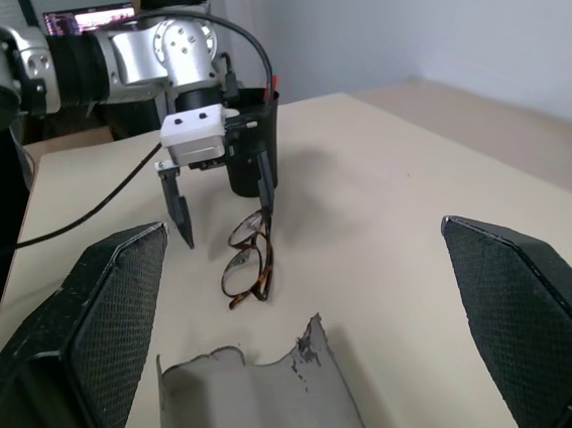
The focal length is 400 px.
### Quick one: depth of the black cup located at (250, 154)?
14.0 inches.

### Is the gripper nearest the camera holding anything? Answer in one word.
Nothing

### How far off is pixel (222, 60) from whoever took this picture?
14.1 inches.

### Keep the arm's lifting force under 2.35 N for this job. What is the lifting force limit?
2.35 N

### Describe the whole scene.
A pale tabletop holds a pair of tortoiseshell glasses, with a black cup-like container behind them. Another robot arm with a two-fingered gripper reaches in from the upper left, with its fingers by the glasses. Dark textured gripper fingers show at the left and right edges, and a worn grey piece is at the bottom.

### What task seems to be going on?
A robot arm seems to be picking up or putting down a pair of glasses on a table.

